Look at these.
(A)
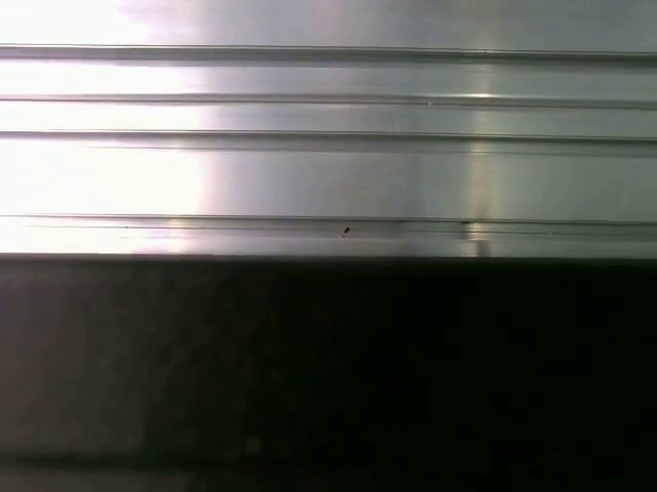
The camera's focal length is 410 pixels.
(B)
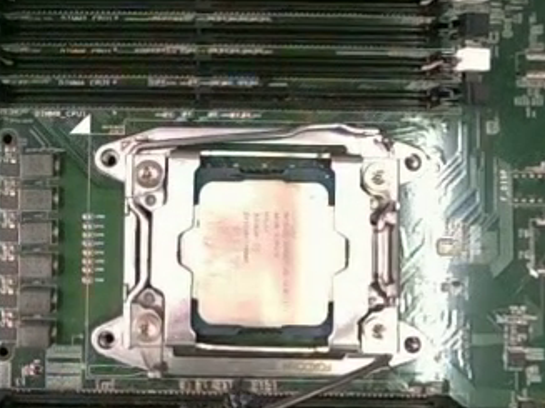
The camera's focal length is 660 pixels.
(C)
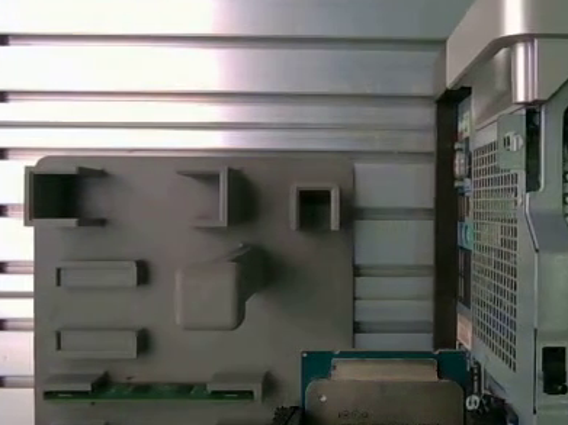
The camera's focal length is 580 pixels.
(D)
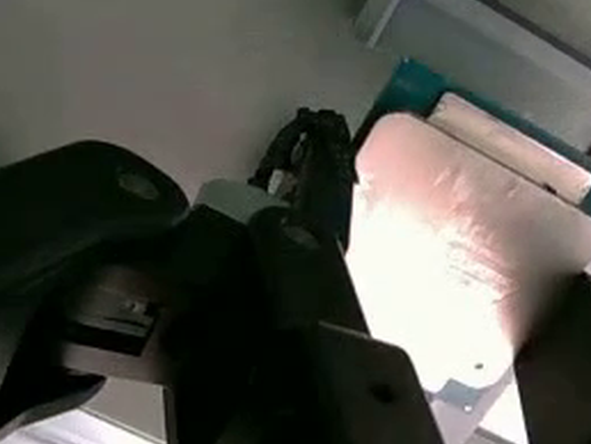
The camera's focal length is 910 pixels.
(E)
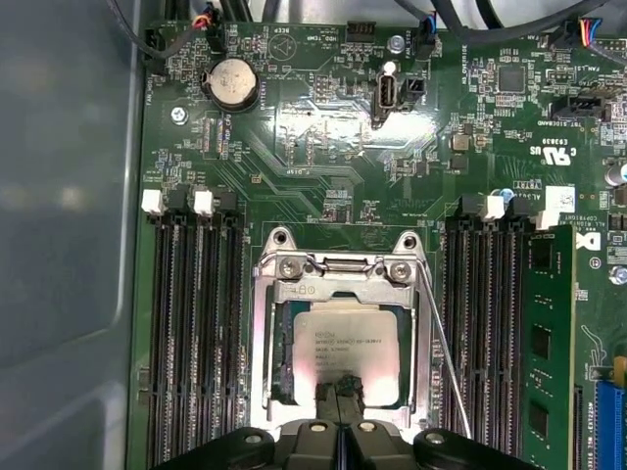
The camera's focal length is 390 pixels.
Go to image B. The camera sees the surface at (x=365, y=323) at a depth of 208 millimeters.
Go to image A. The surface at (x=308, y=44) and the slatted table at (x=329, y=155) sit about 50 millimeters from each other.
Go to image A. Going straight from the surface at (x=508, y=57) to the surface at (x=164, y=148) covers 164 millimeters.
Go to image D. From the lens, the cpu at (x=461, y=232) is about 146 millimeters away.
